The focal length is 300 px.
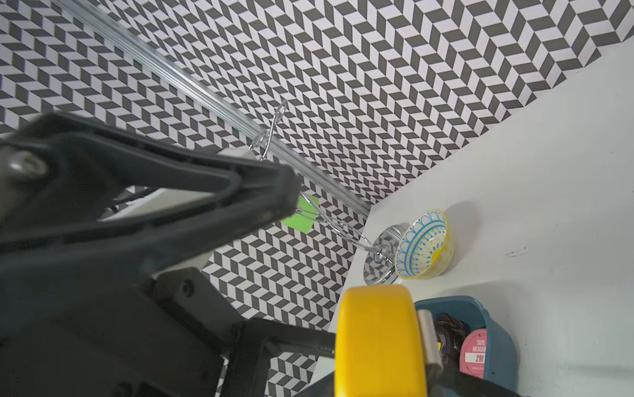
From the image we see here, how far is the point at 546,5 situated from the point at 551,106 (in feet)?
0.419

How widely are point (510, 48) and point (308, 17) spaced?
0.333m

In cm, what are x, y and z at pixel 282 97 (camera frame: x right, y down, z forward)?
(-6.6, -20.3, 69.1)

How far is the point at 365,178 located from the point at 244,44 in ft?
1.245

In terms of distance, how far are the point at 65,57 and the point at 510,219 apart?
840 mm

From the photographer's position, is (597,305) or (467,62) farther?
(467,62)

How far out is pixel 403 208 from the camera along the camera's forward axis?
2.123 ft

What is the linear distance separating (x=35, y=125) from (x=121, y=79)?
71.6 cm

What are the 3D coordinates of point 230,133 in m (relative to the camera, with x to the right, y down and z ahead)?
(-0.198, -0.141, 0.770)

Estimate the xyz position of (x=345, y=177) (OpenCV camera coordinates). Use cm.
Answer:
(8.5, -4.8, 79.9)

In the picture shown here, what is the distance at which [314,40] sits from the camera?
566 mm

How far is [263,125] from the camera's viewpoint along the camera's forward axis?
2.560 feet

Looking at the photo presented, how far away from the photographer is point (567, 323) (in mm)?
240

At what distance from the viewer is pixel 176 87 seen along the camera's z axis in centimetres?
74.6

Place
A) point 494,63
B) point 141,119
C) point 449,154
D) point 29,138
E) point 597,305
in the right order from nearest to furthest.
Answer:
point 29,138, point 597,305, point 494,63, point 449,154, point 141,119

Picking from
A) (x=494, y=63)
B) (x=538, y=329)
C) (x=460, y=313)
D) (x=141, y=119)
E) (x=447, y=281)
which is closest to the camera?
(x=538, y=329)

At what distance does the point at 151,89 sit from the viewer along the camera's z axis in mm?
723

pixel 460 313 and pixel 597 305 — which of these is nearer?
pixel 597 305

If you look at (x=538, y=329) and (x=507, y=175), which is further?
(x=507, y=175)

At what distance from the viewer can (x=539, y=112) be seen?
0.429 meters

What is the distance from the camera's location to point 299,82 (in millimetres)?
645

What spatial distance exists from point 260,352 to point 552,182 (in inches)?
15.31

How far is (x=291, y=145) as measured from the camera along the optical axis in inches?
31.19
